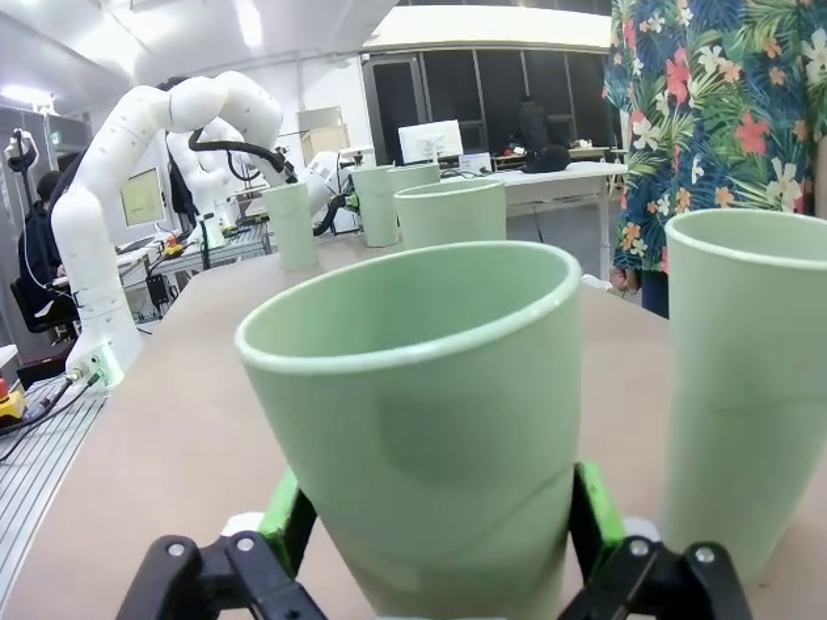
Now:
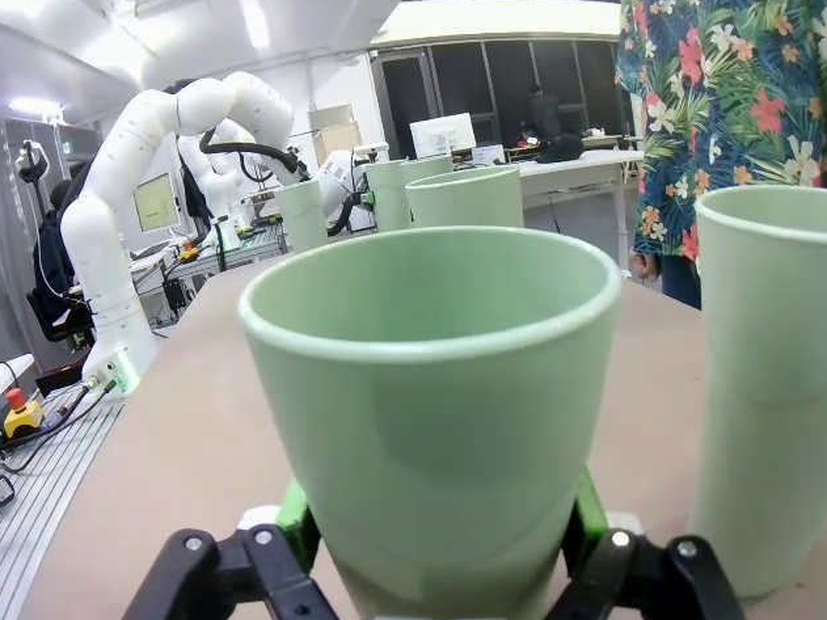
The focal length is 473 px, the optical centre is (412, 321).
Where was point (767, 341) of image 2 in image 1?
[727, 354]
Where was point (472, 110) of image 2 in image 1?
[461, 117]
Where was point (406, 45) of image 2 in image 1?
[399, 49]
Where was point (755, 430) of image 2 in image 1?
[716, 435]
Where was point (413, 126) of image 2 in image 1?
[401, 131]
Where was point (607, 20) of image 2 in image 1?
[599, 32]
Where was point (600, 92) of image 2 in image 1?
[589, 104]
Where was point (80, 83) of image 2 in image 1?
[72, 73]
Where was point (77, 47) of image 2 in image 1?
[71, 38]
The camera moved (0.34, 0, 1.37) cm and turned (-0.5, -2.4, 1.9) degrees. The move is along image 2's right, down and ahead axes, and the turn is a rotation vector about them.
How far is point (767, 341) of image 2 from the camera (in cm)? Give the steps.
In image 1: (727, 354)
Lens distortion: too large to triangulate
Depth: about 11.2 cm
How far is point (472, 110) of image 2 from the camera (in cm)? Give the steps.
In image 1: (461, 117)
Lens distortion: too large to triangulate
Depth: about 586.0 cm
